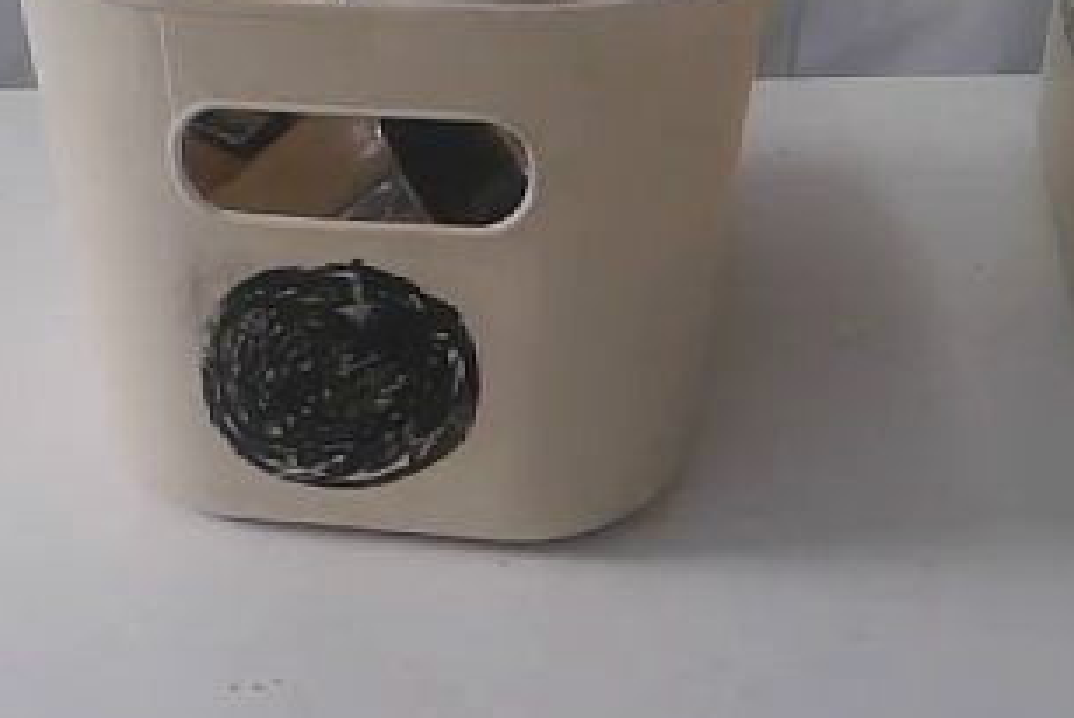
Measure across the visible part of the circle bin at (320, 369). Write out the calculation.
Physical span ≈ 15.3 cm
Opposite edges: (54, 147), (736, 147)
Span in the image = 736 − 54 = 682 px
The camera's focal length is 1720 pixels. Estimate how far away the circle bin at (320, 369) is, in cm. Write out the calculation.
Depth = focal length × physical span ÷ span in the image = 1720 × 15.3 ÷ 682 = 38.6 cm
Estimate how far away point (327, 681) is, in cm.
39.6
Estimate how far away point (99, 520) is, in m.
0.454
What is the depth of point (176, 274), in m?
0.396
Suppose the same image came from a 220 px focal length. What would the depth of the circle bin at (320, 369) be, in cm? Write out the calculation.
Depth = focal length × physical span ÷ span in the image = 220 × 15.3 ÷ 682 = 4.9 cm
